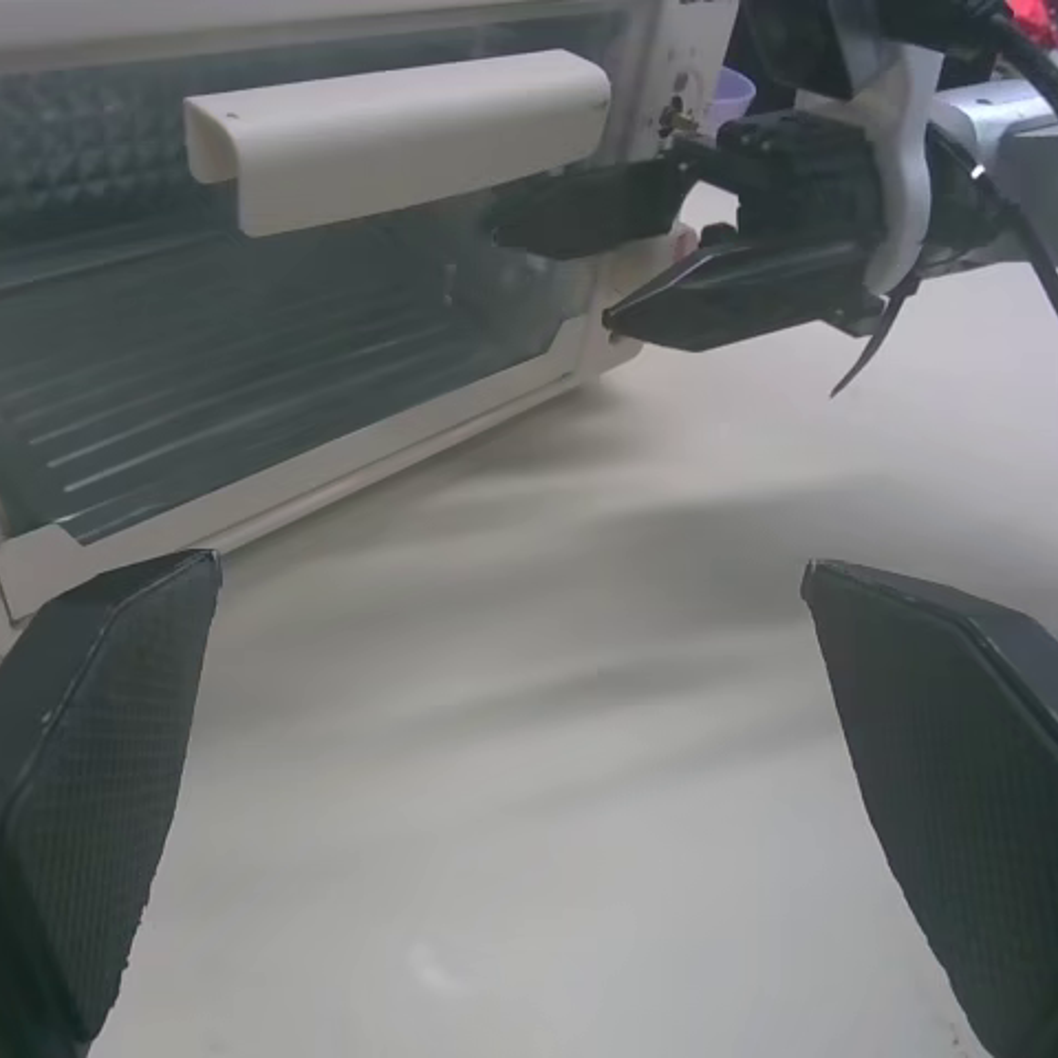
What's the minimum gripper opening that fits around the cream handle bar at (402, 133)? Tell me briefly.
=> roughly 0.031m
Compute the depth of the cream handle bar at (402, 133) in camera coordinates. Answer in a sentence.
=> That's 0.204m.
